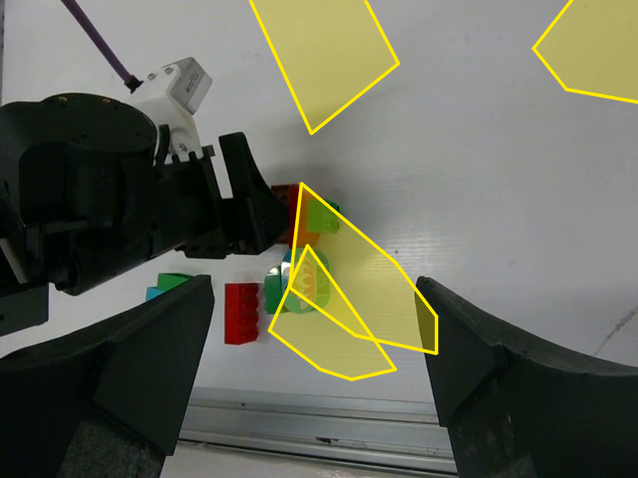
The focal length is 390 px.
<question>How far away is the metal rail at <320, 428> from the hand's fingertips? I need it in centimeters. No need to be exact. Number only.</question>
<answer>31</answer>
